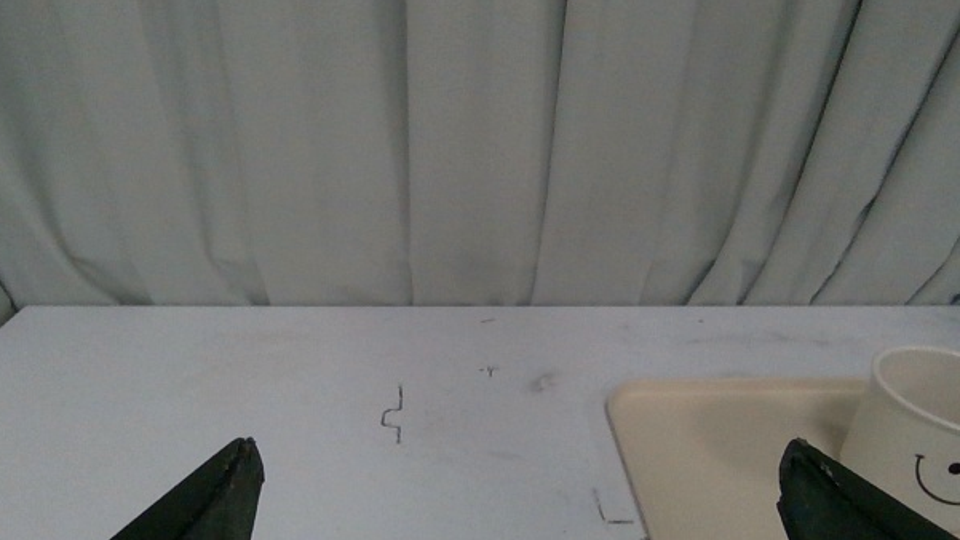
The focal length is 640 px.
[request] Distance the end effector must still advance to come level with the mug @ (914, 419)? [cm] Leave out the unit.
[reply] 19.9
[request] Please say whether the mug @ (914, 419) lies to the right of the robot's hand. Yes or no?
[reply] Yes
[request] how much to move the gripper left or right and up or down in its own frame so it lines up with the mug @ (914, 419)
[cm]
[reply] 25.4 to the right, 16.2 down
